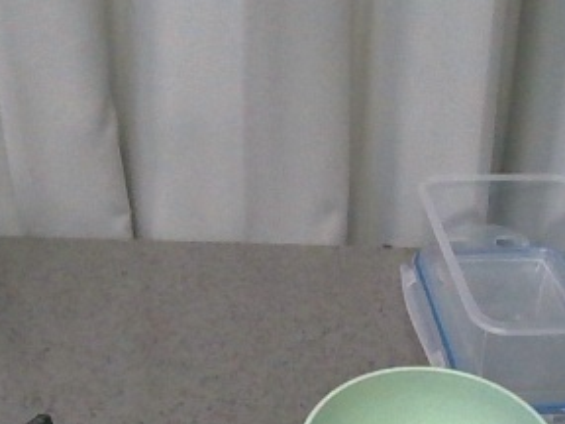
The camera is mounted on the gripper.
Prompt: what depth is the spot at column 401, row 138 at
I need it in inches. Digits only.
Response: 25.7

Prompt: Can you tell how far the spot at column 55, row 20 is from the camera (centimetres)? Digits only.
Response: 59.7

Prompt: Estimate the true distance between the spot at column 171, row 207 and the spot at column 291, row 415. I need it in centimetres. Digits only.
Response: 25.6

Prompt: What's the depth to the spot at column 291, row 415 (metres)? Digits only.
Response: 0.496

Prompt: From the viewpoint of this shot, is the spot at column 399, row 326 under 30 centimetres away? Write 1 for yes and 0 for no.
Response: 0

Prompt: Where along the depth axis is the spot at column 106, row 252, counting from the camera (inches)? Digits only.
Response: 27.0

